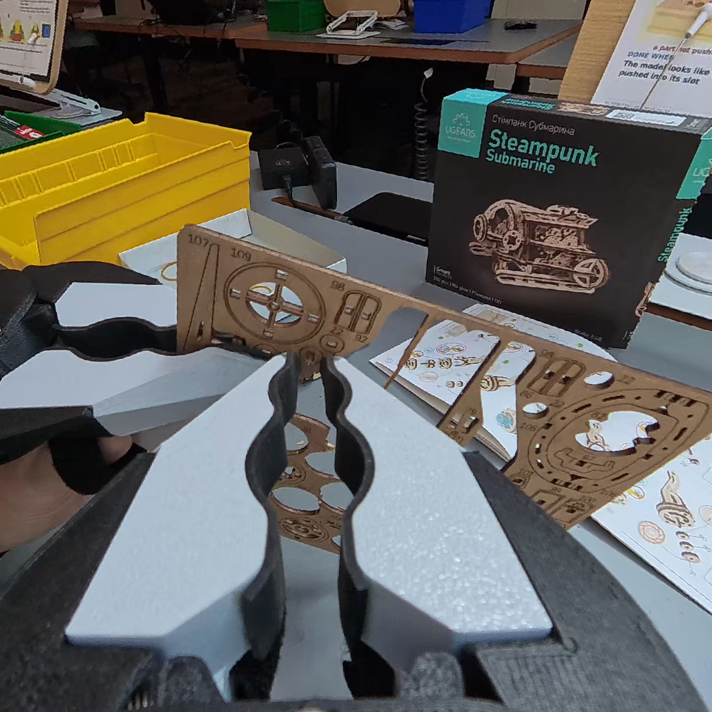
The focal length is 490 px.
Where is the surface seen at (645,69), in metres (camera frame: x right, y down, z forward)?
(0.228, -0.225, 0.435)

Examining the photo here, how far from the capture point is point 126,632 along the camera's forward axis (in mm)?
59

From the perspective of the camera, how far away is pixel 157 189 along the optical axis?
0.532 m

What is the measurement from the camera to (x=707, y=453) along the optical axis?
348mm

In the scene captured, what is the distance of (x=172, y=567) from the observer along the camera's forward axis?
6.8 cm

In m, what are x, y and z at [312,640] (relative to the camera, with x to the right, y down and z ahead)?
(-0.024, 0.153, 0.247)

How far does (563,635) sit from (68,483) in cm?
17.4

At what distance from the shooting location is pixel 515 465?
0.177 meters

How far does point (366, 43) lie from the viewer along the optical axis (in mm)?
1884

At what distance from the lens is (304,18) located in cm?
218.5

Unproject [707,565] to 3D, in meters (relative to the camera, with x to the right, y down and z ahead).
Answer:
(0.198, 0.121, 0.286)

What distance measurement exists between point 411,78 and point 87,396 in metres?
2.004

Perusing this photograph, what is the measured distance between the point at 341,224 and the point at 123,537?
0.614 metres

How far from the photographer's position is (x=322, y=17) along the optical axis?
2274 millimetres

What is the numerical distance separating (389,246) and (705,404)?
479 mm

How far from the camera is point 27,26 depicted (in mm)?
1022
